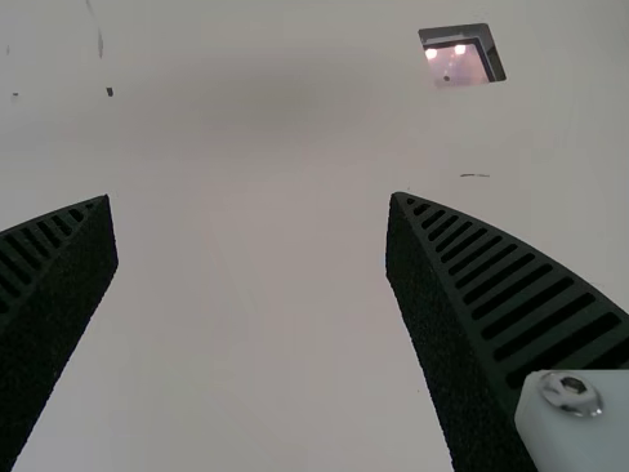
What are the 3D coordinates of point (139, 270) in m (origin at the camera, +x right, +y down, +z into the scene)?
(-0.105, 0.020, 0.298)

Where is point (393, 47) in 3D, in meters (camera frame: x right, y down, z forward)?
(0.059, -0.141, 0.371)

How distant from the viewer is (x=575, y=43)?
1.343 ft

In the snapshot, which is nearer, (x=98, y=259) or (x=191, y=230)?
(x=98, y=259)

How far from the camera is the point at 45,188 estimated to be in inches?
11.57

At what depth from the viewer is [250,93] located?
13.27 inches

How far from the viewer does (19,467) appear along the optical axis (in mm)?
264

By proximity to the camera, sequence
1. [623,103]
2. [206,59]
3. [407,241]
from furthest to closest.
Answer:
[623,103] > [206,59] > [407,241]

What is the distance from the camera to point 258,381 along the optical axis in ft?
0.987

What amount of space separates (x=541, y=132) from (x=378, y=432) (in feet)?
0.812

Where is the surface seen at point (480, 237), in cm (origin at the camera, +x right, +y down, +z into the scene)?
(3.4, 0.0, 10.5)

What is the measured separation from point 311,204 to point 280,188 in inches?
0.89

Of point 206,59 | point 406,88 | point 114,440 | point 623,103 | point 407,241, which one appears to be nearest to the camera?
point 407,241

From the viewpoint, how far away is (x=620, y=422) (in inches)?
2.57

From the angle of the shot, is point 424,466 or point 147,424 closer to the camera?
point 147,424

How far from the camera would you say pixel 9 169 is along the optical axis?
0.291 meters

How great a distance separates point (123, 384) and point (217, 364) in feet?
0.176

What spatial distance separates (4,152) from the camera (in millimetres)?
292

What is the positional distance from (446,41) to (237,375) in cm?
28.6

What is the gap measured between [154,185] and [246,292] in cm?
8.9

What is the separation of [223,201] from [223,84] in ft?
0.273

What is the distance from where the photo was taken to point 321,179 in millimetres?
336

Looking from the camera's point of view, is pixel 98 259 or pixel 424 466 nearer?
pixel 98 259
